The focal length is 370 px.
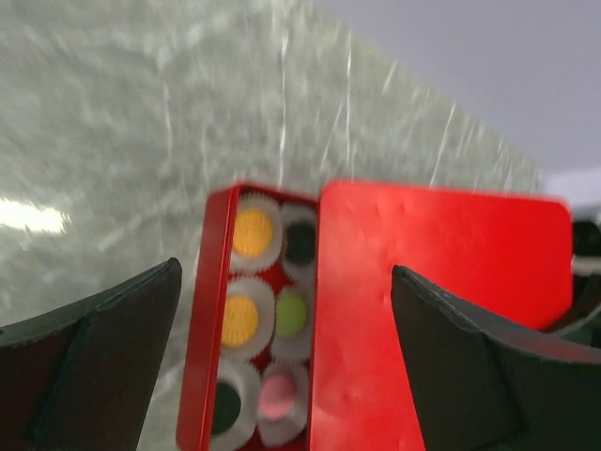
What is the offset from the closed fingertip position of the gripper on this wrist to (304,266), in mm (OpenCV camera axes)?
(12, 24, 253)

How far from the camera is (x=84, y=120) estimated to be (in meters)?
0.299

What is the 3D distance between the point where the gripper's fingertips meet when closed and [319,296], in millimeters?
103

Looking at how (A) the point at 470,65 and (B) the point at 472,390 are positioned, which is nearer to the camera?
(B) the point at 472,390

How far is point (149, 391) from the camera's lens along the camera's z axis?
12.1cm

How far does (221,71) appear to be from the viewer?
37.2 cm

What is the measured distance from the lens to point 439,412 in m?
0.097

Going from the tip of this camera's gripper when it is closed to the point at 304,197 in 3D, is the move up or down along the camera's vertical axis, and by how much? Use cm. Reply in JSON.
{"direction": "up", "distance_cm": 4.8}

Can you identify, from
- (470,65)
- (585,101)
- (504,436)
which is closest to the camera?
(504,436)

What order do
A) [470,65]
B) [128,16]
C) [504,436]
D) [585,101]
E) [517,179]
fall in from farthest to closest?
[517,179] > [585,101] > [470,65] > [128,16] > [504,436]

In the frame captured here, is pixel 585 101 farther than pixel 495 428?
Yes

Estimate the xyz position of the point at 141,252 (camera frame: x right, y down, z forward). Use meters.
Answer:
(-0.138, 0.021, 0.320)

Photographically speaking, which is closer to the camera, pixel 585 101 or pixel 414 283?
pixel 414 283

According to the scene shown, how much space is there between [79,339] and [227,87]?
339 mm

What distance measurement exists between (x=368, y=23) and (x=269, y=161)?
23.8 cm

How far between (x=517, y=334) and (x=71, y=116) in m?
0.336

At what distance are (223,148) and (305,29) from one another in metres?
0.191

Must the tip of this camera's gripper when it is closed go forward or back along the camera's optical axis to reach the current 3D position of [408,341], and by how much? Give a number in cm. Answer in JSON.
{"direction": "back", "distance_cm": 2.3}

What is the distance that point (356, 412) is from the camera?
24.2 centimetres

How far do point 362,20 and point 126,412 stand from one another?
49.9cm

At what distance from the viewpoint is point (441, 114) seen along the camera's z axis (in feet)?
1.940

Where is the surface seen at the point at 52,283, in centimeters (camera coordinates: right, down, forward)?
(-19.1, 4.3, 28.1)

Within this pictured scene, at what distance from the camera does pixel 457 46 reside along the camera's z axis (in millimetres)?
484

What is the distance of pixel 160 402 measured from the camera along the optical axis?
1.061 feet

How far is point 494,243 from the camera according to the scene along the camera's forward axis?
0.266m

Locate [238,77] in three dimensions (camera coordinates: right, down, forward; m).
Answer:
(-0.064, -0.157, 0.382)
